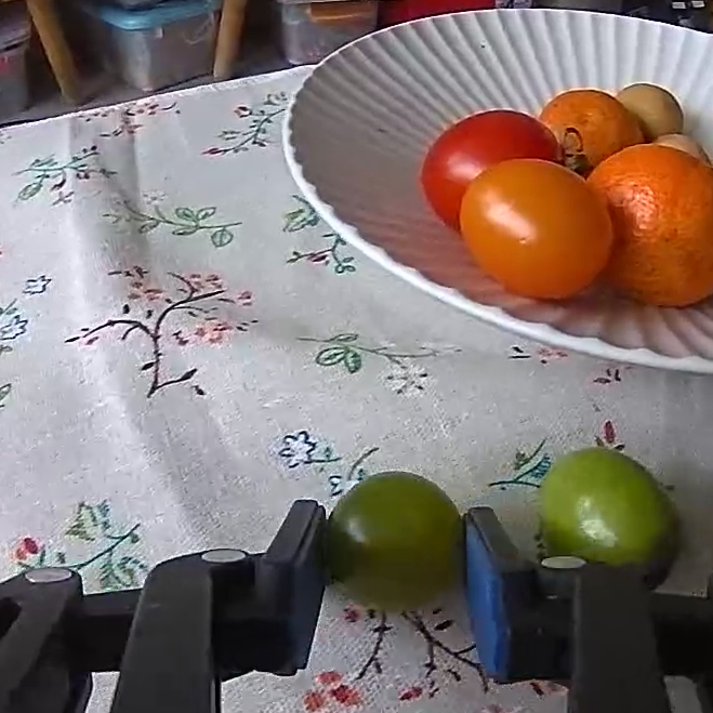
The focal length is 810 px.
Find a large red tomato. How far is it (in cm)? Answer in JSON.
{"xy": [490, 137], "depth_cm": 20.0}
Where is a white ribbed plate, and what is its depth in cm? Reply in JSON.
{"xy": [364, 123], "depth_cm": 24.3}
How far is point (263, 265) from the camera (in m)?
0.24
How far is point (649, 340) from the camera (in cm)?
16.3
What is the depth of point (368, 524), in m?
0.15
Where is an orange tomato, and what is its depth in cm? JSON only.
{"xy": [538, 230], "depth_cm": 17.0}
